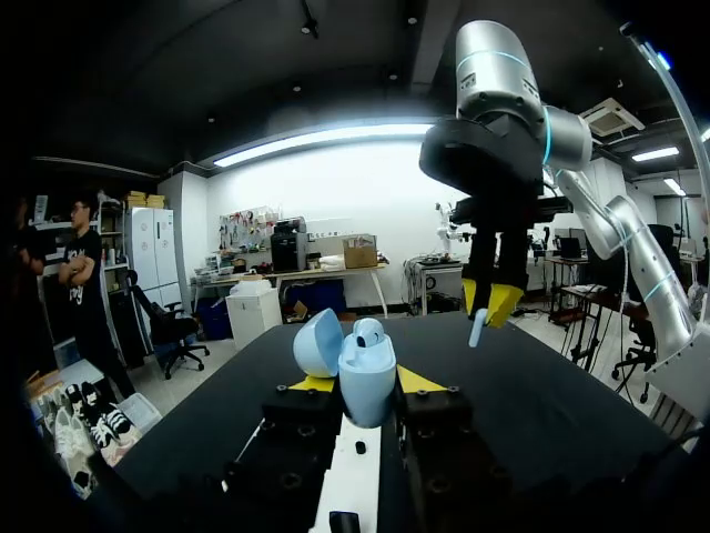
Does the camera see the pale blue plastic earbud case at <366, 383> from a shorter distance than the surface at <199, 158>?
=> Yes
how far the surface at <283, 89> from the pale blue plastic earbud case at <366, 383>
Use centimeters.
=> 351.4 centimeters
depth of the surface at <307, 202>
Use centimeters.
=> 306.5 centimeters
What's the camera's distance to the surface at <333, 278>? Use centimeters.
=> 301.4 centimeters
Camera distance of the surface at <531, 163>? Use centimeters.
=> 14.0 centimeters
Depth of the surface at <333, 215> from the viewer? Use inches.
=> 120.5 inches
